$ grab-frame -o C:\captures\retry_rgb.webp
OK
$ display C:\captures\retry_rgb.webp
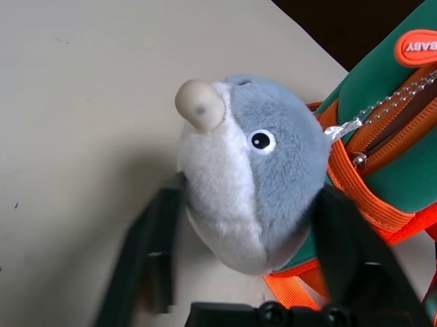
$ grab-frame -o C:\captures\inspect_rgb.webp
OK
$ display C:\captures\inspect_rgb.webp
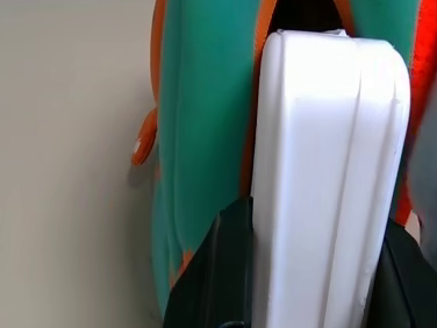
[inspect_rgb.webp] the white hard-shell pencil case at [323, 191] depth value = 9.3 cm
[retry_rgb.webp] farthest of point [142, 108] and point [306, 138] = Point [142, 108]
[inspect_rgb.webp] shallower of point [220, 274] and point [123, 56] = Point [220, 274]
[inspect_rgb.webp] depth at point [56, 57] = 50.6 cm
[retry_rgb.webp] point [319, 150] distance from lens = 11.6 cm
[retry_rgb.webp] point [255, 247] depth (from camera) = 11.3 cm
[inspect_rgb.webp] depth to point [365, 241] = 9.6 cm
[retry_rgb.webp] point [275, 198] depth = 11.1 cm
